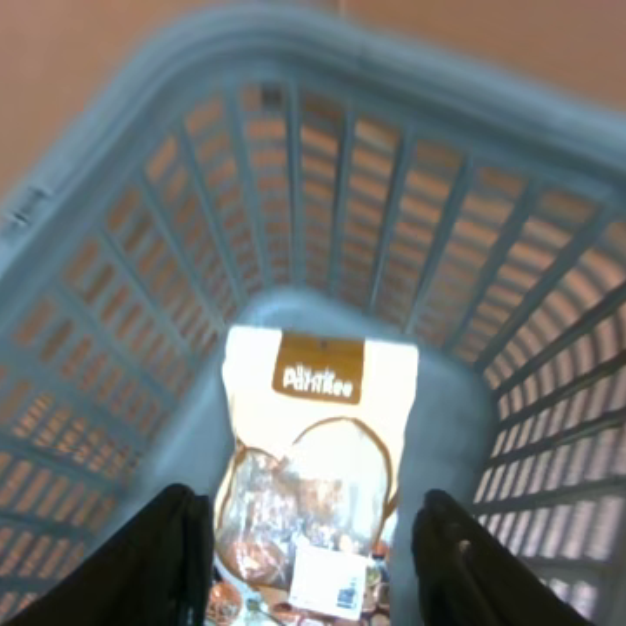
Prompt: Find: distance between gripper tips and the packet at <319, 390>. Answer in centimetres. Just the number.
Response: 36.0

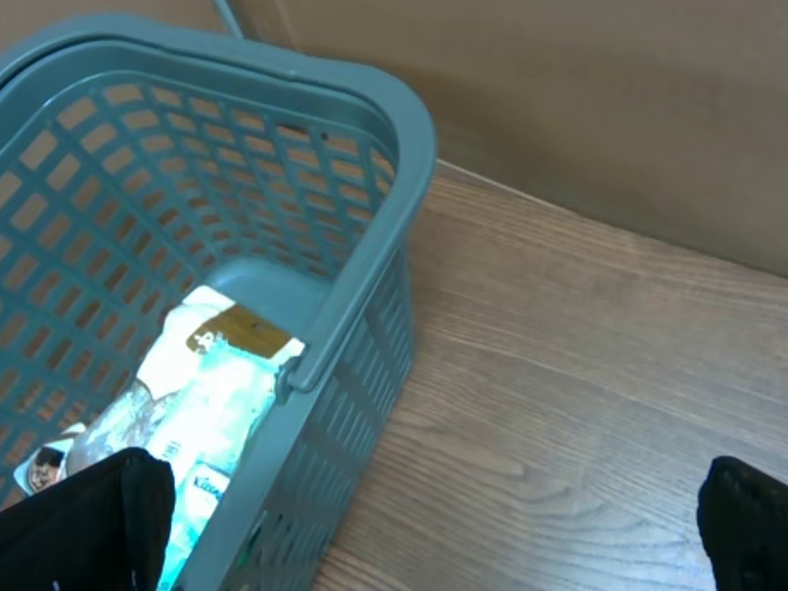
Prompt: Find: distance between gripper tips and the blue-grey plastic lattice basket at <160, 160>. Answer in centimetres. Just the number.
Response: 41.9

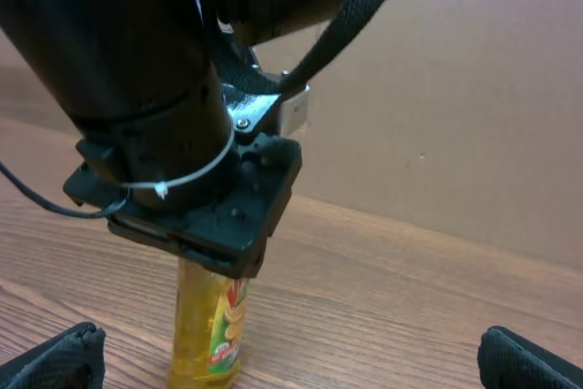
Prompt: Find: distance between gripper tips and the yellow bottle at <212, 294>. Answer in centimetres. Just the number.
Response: 14.2

